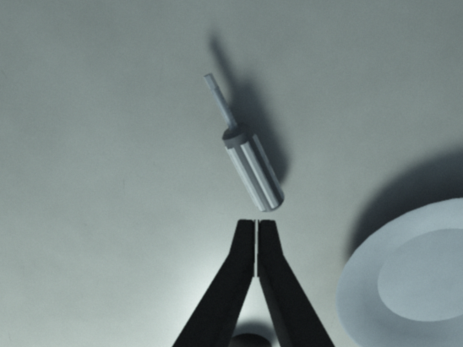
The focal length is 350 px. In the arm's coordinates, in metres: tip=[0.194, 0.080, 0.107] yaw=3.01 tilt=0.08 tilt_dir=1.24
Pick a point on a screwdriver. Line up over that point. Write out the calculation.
Screwdriver: pixel (247, 156)
Spot straight below the gripper: (260, 134)
Offset right in the image: about -0.009 m
Offset up in the image: about -0.008 m
Image right, in the arm's axes = (cos(yaw), sin(yaw)) = (cos(3.01), sin(3.01)) = (-0.991, 0.131)
Image up, in the arm's axes = (-sin(yaw), cos(yaw)) = (-0.131, -0.991)
Move = offset right * image right + offset up * image up = -0.009 * (-0.991, 0.131) + (-0.008) * (-0.131, -0.991) = (0.010, 0.007) m
Goal = tip + move = (0.194, 0.080) + (0.010, 0.007) = (0.204, 0.087) m
Length of the move = sqrt(0.010^2 + 0.007^2) = 0.012 m
Lined up before moving (within 0.02 m)? 0.012 < 0.02, so yes
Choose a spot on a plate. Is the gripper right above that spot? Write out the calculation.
Plate: pixel (441, 284)
Spot straight below the gripper: (260, 134)
Offset right in the image: about 0.171 m
Offset up in the image: about -0.141 m
Image right, in the arm's axes = (cos(yaw), sin(yaw)) = (cos(3.01), sin(3.01)) = (-0.991, 0.131)
Image up, in the arm's axes = (-sin(yaw), cos(yaw)) = (-0.131, -0.991)
Move = offset right * image right + offset up * image up = 0.171 * (-0.991, 0.131) + (-0.141) * (-0.131, -0.991) = (-0.151, 0.162) m
Goal = tip + move = (0.194, 0.080) + (-0.151, 0.162) = (0.043, 0.242) m
Length of the move = sqrt((-0.151)^2 + 0.162^2) = 0.221 m
Lined up (within 0.02 m)? 0.221 >= 0.02, so no
